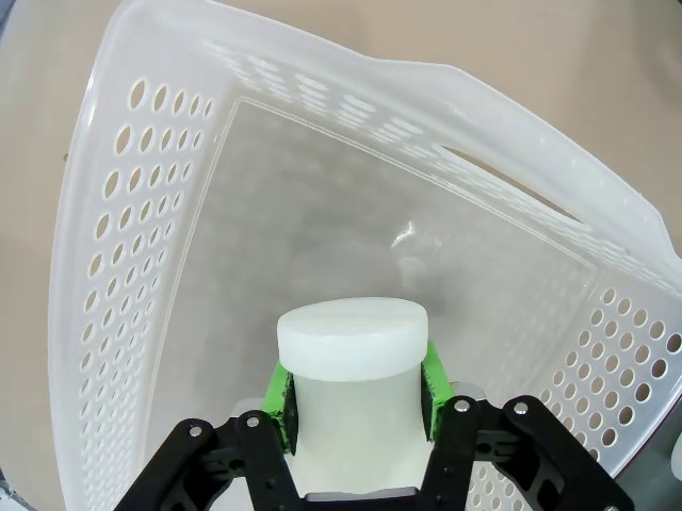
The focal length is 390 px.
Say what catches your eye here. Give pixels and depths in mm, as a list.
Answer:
- flask (352,339): 114 mm

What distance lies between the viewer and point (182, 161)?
126 millimetres

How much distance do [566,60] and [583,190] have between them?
0.10 meters

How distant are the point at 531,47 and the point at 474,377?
157mm

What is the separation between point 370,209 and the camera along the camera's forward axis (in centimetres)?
15.4

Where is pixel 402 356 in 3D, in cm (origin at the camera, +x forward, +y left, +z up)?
(11.7, -1.9, -3.0)

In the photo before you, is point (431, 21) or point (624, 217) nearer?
point (624, 217)

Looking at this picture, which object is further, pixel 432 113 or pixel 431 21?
pixel 431 21

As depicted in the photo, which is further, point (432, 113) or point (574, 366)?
point (574, 366)

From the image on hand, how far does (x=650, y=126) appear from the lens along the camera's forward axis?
0.468ft

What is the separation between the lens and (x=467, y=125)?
74mm

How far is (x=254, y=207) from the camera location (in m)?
0.15

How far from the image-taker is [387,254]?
160mm

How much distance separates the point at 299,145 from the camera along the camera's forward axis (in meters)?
0.14

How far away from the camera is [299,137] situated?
0.474 feet

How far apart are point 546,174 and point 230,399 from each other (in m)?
0.17

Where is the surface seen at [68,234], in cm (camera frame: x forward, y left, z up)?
(8.0, 6.8, 0.6)

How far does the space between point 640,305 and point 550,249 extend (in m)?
0.05
